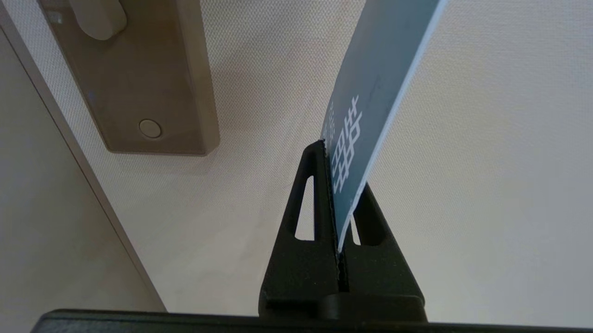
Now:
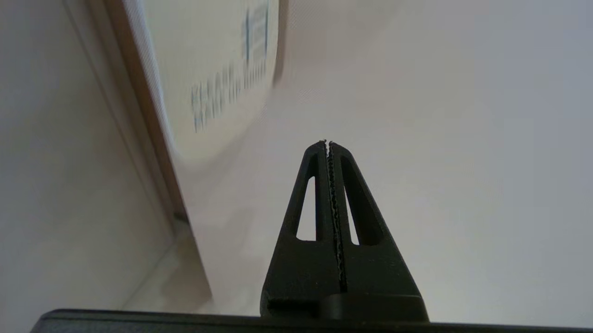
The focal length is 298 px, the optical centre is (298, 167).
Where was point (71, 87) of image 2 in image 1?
[44, 157]
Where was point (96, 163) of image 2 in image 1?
[73, 231]
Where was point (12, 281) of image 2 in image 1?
out of view
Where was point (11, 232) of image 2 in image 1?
out of view
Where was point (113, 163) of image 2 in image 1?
[93, 229]
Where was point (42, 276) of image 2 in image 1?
out of view
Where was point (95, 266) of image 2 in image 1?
out of view
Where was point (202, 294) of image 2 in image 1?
out of view
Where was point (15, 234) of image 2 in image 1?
out of view
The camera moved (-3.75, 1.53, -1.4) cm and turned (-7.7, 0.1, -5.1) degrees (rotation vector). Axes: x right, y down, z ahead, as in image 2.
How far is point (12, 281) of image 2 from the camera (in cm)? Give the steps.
In image 1: out of view, so can't triangulate
Estimated depth ≈ 50.5 cm
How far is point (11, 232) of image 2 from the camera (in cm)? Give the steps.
In image 1: out of view, so can't triangulate
Estimated depth ≈ 47.9 cm
